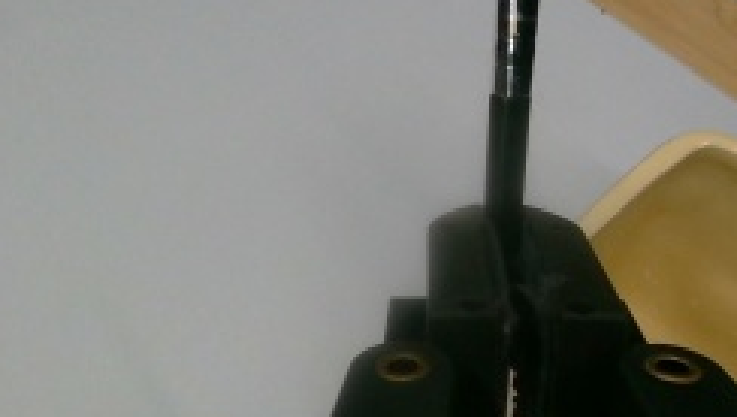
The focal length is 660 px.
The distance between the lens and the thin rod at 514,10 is 9.9 cm.
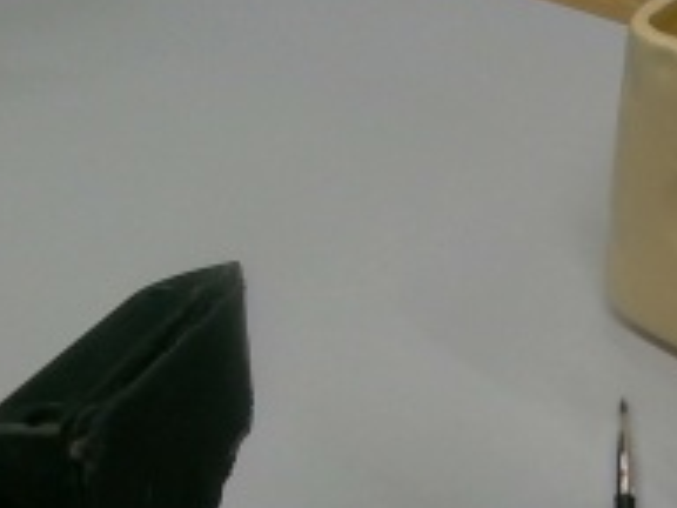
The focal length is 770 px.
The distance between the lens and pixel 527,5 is 48.2 cm.
